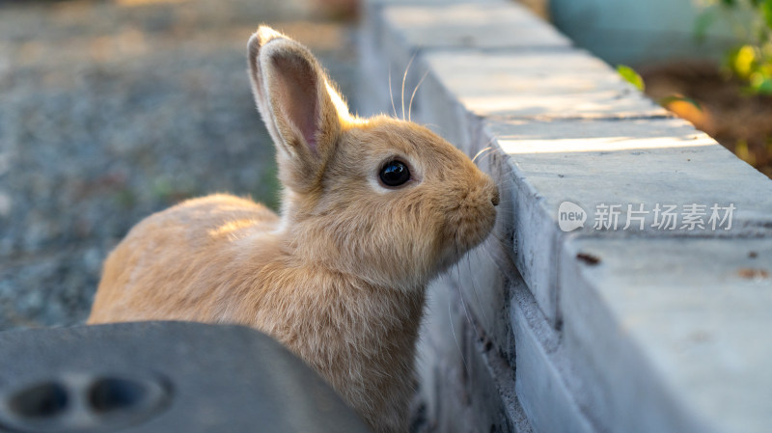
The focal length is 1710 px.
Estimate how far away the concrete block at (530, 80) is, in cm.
93.7
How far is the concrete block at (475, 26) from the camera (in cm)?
116.8
